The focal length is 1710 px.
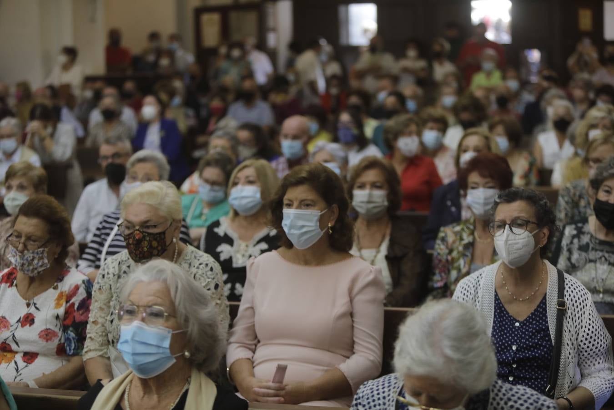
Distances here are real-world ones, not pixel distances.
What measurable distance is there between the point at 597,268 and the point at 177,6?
27164mm

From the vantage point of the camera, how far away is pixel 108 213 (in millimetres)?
9453

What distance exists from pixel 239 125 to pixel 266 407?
32.0 ft

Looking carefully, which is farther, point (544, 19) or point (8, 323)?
point (544, 19)

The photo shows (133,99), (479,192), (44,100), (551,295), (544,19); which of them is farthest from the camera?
(544,19)

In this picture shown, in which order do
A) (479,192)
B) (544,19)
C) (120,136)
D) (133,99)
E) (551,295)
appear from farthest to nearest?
(544,19) > (133,99) > (120,136) > (479,192) > (551,295)

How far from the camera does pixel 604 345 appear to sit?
6289mm

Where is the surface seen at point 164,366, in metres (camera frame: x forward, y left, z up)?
(5.51, 0.46, -0.52)

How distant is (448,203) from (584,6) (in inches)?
967

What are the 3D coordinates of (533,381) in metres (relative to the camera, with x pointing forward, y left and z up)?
(6.25, -0.83, -0.65)

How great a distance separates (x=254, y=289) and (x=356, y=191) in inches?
86.6

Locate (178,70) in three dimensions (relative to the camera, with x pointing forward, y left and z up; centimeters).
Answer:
(3145, 236, 248)

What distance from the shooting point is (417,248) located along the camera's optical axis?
8.80 meters

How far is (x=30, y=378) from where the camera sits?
23.3 feet

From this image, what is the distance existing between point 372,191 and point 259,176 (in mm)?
853

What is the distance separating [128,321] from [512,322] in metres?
1.59

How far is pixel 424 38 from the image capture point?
3478cm

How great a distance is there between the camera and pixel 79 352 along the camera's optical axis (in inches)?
287

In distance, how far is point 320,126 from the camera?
685 inches

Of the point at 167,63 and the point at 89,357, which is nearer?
the point at 89,357

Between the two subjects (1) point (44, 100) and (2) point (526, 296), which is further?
(1) point (44, 100)

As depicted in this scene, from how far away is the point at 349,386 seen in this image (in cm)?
663

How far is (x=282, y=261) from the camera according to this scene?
719 centimetres
